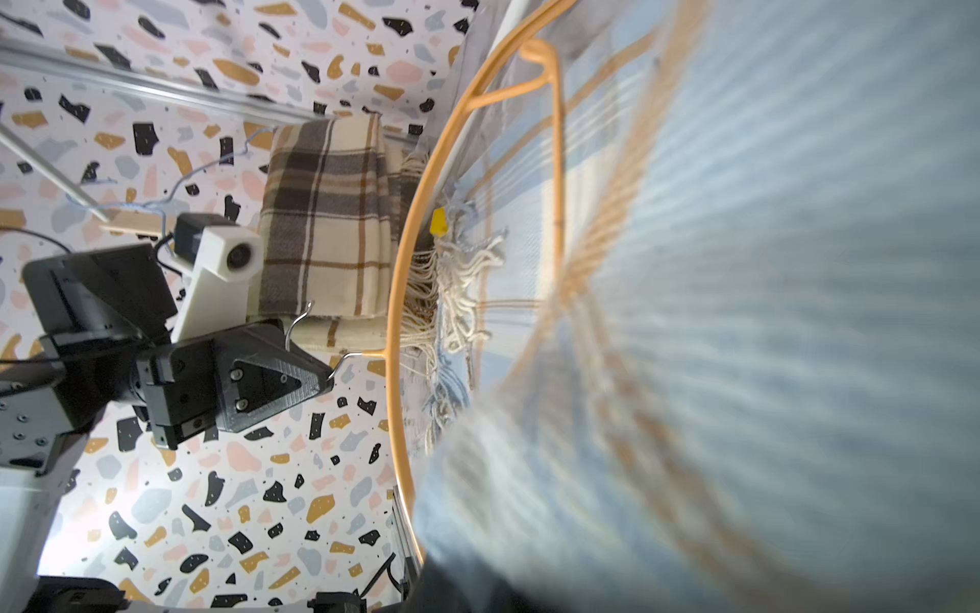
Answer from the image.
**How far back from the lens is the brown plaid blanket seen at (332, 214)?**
0.500 metres.

